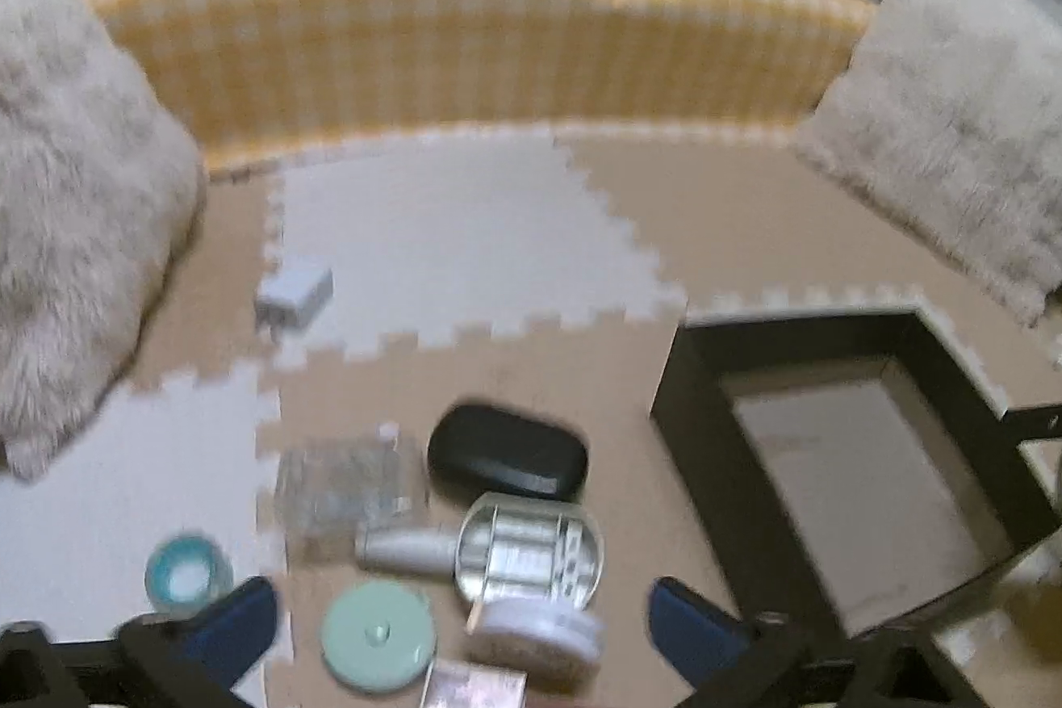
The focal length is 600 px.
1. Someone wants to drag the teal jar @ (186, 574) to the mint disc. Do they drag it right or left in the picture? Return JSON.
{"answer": "right"}
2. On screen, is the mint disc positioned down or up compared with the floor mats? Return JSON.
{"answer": "down"}
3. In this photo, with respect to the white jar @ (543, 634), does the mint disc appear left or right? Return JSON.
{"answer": "left"}
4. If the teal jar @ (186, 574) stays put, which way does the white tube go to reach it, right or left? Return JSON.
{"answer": "left"}
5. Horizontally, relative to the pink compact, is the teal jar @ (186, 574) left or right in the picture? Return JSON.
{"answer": "left"}
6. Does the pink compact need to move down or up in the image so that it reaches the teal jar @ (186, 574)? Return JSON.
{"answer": "up"}
